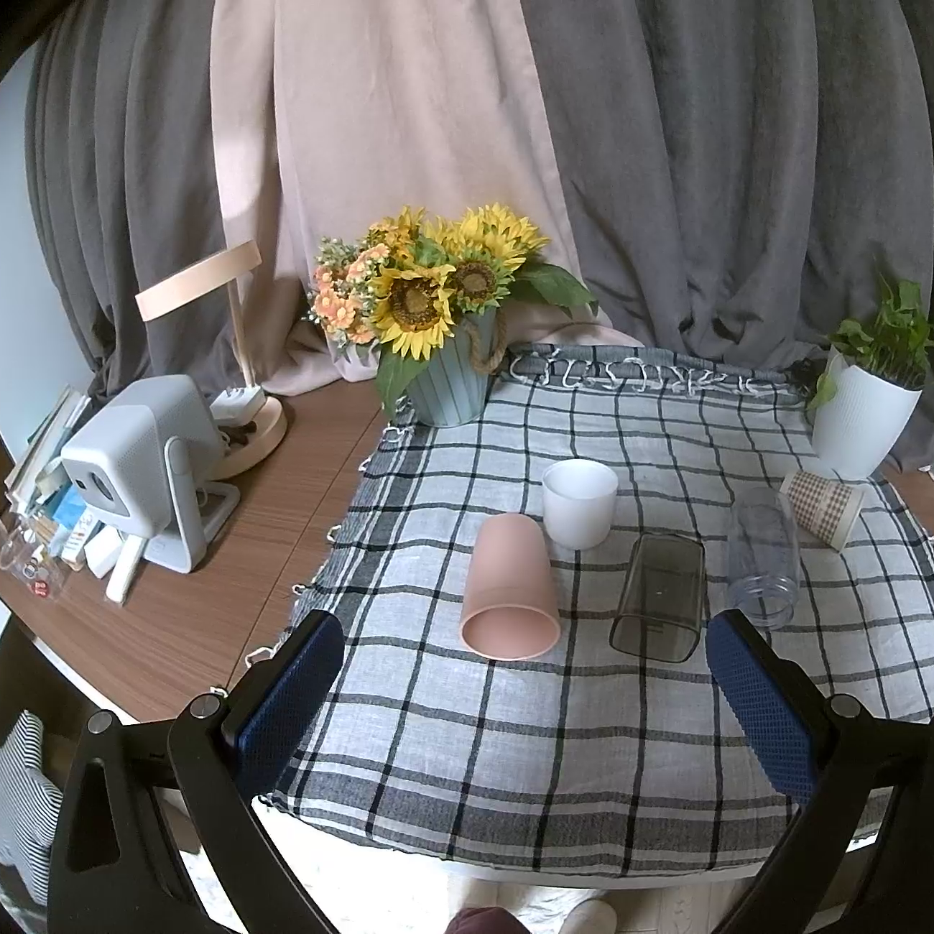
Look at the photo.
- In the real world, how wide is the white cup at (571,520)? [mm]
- About 63 mm
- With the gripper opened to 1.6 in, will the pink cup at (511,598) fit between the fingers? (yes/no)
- No
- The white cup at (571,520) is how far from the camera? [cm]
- About 38.7 cm
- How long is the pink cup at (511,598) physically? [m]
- About 0.123 m
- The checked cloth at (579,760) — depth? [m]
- About 0.272 m
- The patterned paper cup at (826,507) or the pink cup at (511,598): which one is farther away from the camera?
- The patterned paper cup
